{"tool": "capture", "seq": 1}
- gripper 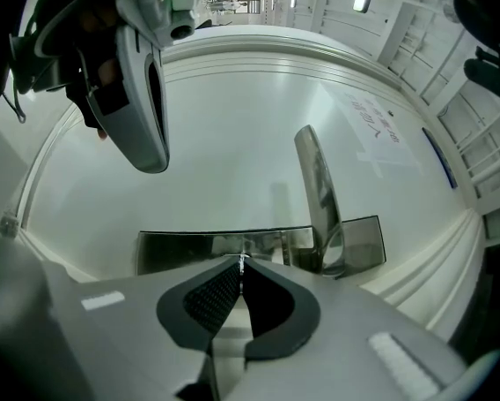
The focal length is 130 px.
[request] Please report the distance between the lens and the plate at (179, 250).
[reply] Depth: 13.7 cm.
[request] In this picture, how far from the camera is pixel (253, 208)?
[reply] It's 16.0 cm away.
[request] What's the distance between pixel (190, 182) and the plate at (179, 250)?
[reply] Just about 8.8 cm.
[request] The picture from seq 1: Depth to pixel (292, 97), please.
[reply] Pixel (292, 97) sits about 24.5 cm away.
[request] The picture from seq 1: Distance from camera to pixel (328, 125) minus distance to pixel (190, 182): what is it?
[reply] About 4.6 cm.
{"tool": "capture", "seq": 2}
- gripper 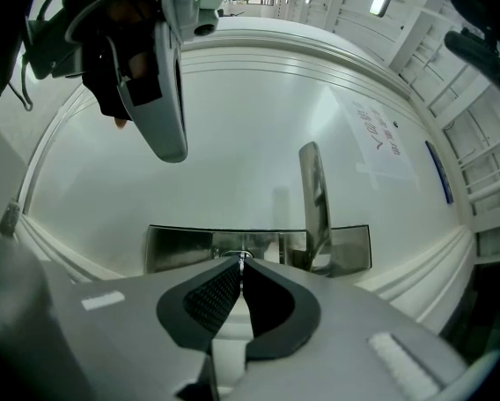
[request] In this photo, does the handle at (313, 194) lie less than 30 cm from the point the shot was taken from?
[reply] Yes.
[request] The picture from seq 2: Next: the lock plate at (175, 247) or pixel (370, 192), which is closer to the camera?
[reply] Should be the lock plate at (175, 247).
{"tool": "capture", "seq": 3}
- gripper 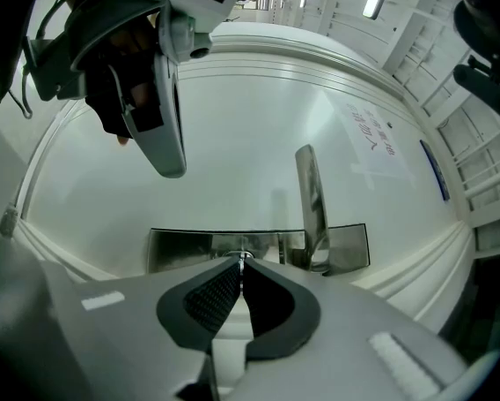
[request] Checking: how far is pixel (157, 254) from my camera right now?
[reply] I'd estimate 15.1 cm.
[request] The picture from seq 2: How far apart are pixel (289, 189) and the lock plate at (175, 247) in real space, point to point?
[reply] ~17.4 cm
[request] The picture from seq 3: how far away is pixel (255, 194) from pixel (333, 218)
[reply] Close to 12.8 cm.
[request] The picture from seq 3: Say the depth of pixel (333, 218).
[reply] 18.6 cm.
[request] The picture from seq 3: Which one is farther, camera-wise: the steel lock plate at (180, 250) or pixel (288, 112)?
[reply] That's pixel (288, 112).
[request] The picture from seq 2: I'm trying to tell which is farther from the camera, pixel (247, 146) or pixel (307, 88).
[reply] That's pixel (307, 88).
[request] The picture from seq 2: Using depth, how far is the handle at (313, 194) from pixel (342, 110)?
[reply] ~31.1 cm
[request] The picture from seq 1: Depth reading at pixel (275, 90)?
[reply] The camera is 25.4 cm from pixel (275, 90).
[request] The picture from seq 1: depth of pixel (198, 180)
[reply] Approximately 17.2 cm.
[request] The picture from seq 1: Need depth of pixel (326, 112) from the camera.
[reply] Approximately 23.2 cm.
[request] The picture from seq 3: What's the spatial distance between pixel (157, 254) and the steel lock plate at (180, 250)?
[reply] They're about 3.6 cm apart.
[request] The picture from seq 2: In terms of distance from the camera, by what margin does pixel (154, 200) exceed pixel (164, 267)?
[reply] 2.9 cm farther.
